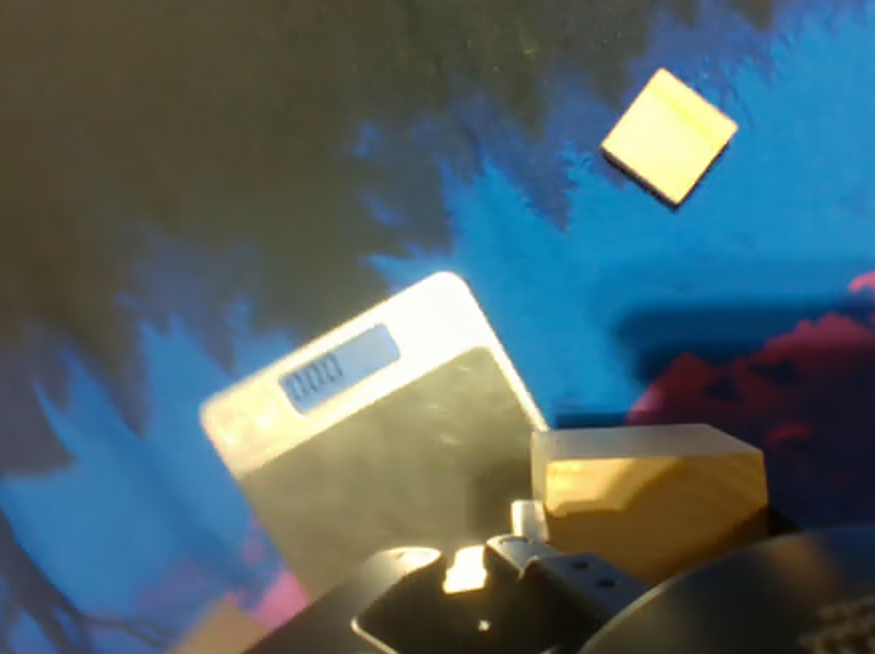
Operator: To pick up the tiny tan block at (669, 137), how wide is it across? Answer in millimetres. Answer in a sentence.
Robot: The span of the tiny tan block at (669, 137) from edge to edge is 31 millimetres.
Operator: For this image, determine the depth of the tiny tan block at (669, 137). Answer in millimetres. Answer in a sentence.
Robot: The range from the camera to the tiny tan block at (669, 137) is 277 millimetres.
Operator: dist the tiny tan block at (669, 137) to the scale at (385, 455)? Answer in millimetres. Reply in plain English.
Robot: Straight-line distance, the tiny tan block at (669, 137) to the scale at (385, 455): 142 millimetres.
